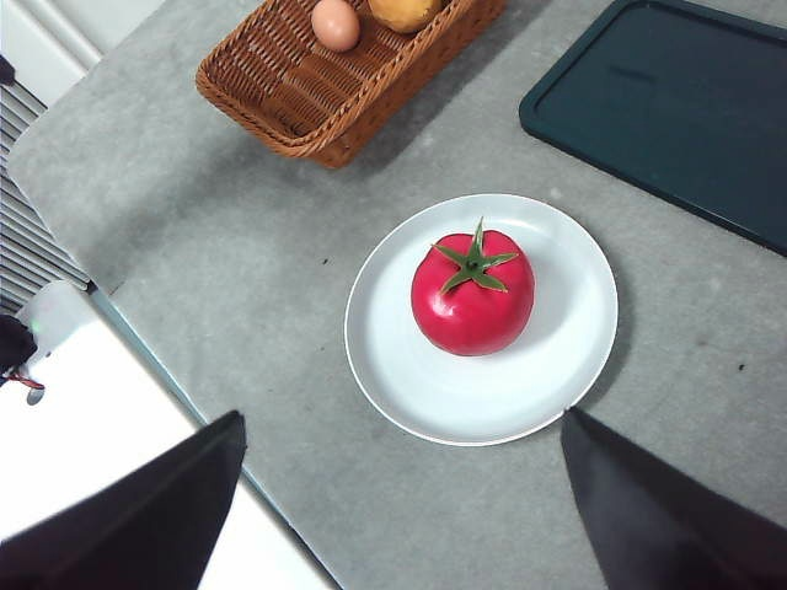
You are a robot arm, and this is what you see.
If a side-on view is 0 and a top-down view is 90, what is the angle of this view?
approx. 57°
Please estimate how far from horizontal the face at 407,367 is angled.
approx. 3°
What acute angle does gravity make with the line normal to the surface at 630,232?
approx. 0°
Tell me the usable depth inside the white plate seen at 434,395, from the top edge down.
approx. 0.6 inches
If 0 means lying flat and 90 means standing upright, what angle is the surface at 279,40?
approx. 77°
